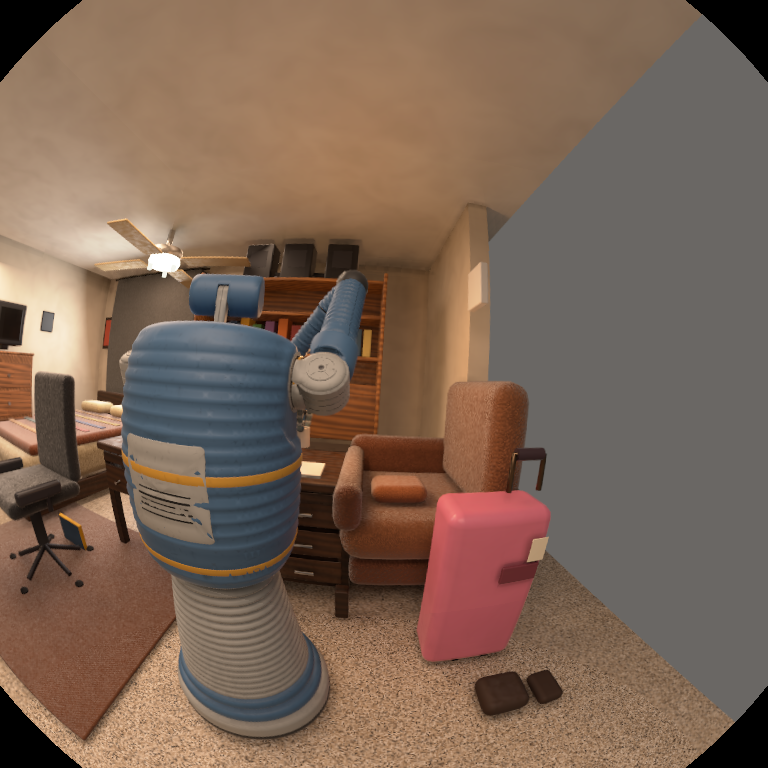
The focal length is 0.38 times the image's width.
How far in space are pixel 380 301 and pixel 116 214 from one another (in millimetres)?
2856

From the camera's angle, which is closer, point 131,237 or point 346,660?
point 346,660

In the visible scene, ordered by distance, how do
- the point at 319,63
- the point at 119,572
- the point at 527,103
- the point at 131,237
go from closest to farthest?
1. the point at 319,63
2. the point at 527,103
3. the point at 119,572
4. the point at 131,237

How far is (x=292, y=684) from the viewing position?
545 mm

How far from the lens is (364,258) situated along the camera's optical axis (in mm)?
3194

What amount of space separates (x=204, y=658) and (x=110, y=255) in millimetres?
4340

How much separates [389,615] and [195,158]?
3.03m

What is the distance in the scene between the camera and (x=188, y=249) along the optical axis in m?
2.68

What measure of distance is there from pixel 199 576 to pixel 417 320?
330.5 cm

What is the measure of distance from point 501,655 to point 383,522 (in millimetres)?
919

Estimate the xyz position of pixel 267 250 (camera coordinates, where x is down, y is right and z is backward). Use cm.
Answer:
(-131.3, -114.6, -253.6)

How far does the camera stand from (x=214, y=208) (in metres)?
1.94

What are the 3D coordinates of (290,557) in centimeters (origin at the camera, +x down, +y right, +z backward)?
(90.6, -48.8, -129.9)

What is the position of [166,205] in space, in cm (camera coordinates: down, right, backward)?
(-155.2, -189.2, -172.7)

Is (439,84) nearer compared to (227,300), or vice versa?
(227,300)

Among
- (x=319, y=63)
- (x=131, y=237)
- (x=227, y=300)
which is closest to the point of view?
(x=227, y=300)

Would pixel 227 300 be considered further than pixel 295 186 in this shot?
No

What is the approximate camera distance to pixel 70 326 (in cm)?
244.9

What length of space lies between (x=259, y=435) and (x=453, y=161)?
1.88 metres

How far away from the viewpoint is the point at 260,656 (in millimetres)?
512

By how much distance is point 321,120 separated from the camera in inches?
44.53

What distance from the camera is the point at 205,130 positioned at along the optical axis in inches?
40.86

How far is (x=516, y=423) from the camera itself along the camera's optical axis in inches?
48.21
